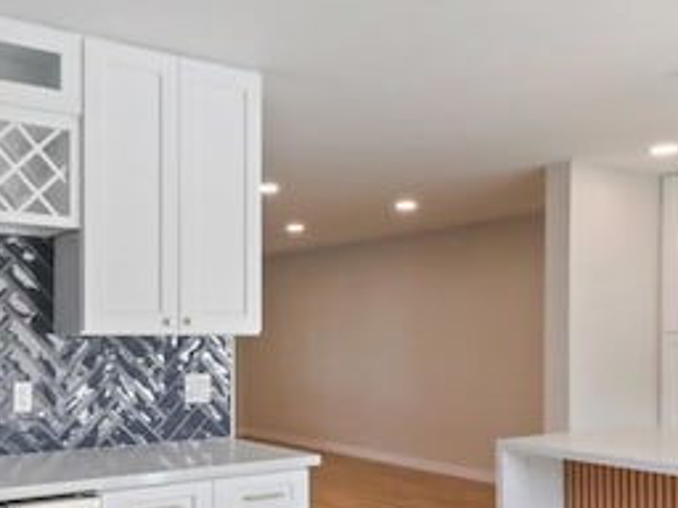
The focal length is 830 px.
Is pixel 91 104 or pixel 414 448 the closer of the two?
pixel 91 104

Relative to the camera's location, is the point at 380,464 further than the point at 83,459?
Yes

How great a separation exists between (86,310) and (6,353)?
36 centimetres

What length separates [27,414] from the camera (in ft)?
9.41

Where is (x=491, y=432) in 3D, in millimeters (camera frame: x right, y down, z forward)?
(1312, 1588, 7324)

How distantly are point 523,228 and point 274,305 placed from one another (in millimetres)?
4053

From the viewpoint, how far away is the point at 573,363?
5.04 m

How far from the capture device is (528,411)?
699cm

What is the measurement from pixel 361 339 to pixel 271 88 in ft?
18.5

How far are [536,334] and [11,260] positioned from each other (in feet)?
16.4

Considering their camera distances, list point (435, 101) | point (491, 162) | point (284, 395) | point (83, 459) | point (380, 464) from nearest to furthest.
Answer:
1. point (83, 459)
2. point (435, 101)
3. point (491, 162)
4. point (380, 464)
5. point (284, 395)

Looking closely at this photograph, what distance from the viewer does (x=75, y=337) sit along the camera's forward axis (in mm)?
2982

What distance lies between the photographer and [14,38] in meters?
2.72

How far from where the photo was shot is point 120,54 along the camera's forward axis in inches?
117

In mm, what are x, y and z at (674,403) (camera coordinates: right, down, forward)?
(2097, 970, 5429)

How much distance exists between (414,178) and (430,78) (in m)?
2.06

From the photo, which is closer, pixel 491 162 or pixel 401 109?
pixel 401 109

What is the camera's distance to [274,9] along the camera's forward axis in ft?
9.05

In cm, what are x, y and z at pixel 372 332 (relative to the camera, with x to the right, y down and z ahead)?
(32, 85, 880)

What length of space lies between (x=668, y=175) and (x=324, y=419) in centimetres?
504

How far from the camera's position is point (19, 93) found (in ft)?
8.88

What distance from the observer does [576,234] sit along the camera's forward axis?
16.8 feet

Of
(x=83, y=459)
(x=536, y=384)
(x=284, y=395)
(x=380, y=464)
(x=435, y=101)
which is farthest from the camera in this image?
(x=284, y=395)
